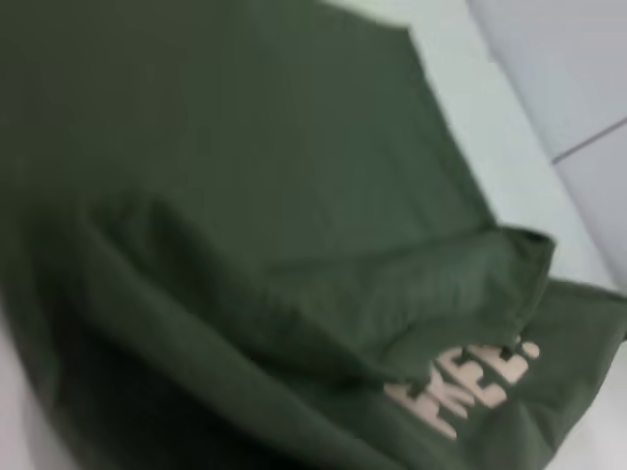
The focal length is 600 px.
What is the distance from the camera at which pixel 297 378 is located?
320 mm

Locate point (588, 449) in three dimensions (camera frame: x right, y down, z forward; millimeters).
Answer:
(246, 186, 528)

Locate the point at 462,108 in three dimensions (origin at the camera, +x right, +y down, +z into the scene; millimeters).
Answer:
(174, -146, 671)

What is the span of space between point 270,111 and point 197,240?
0.135 metres

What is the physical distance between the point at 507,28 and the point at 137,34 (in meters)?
0.700

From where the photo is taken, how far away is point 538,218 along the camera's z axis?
68.8cm

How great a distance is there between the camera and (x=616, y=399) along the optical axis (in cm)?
62.5

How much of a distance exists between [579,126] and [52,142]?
764 mm

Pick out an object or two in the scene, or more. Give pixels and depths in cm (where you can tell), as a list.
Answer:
- pale letters (470, 383)
- shirt (245, 226): 33.5 cm

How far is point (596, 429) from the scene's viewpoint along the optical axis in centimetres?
55.7

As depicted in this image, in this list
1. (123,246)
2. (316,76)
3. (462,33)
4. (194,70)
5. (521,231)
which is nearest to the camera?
(123,246)

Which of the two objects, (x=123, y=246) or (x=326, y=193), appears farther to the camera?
(x=326, y=193)

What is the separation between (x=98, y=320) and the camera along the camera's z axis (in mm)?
249

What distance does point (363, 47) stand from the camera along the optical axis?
54.0 centimetres

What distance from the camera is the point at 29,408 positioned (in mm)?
220

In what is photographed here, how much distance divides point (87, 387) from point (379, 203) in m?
0.271

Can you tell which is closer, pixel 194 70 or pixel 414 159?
pixel 194 70

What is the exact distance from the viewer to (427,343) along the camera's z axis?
0.412 metres
